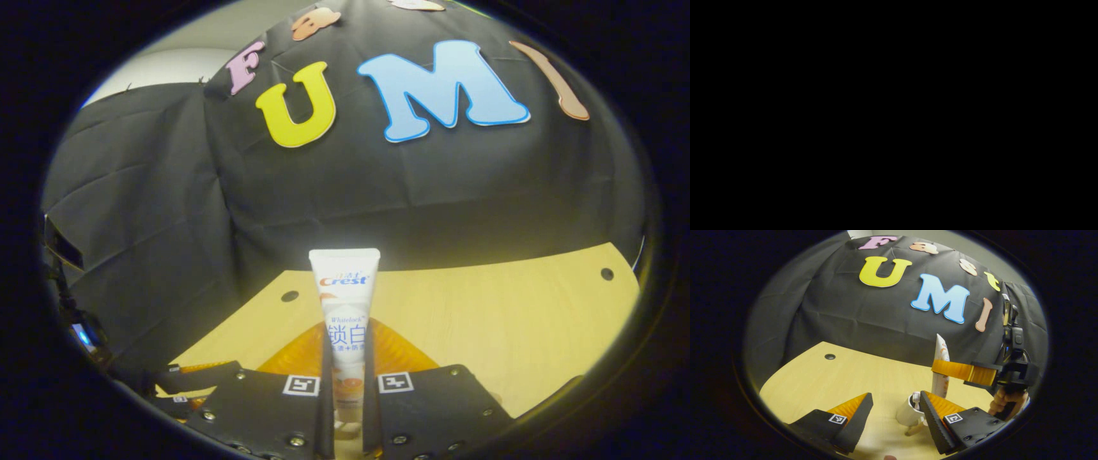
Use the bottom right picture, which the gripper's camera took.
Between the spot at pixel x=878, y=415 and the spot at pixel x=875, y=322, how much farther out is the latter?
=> Approx. 36.1cm.
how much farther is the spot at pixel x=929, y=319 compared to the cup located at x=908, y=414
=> Approx. 39.3cm.
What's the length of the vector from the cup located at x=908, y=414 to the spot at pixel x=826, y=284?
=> Approx. 89.2cm.
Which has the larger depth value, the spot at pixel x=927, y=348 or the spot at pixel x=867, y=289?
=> The spot at pixel x=927, y=348.
